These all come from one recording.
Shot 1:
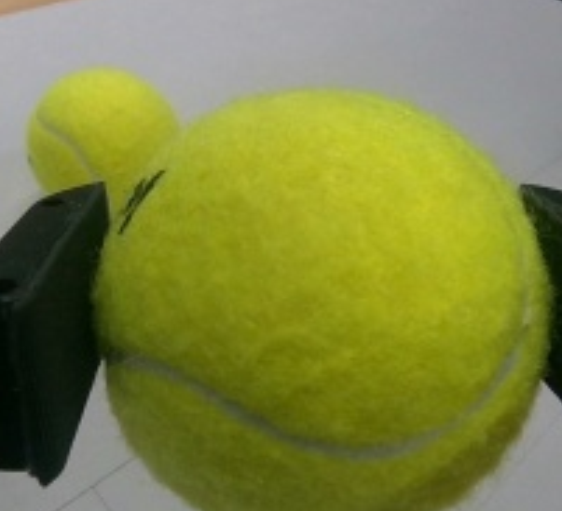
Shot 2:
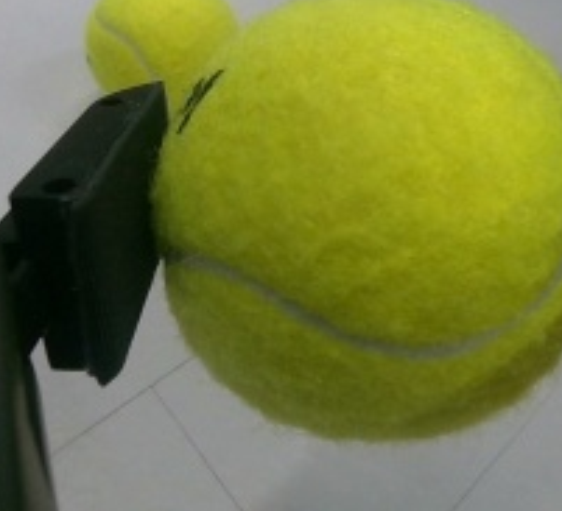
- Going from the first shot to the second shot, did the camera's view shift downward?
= yes
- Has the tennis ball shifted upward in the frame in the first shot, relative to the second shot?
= no
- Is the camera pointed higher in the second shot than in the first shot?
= no
